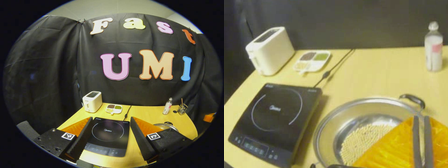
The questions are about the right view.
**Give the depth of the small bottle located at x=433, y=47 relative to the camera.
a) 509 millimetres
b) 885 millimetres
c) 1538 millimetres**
a) 509 millimetres

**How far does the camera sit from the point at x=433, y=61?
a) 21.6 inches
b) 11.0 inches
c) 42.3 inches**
a) 21.6 inches

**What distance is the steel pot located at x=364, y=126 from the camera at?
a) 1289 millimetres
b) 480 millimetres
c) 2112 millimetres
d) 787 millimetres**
b) 480 millimetres

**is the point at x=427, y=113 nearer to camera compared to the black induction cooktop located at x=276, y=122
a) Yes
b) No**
a) Yes

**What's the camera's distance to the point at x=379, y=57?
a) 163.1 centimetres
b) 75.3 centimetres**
b) 75.3 centimetres

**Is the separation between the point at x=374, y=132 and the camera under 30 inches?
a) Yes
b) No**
a) Yes

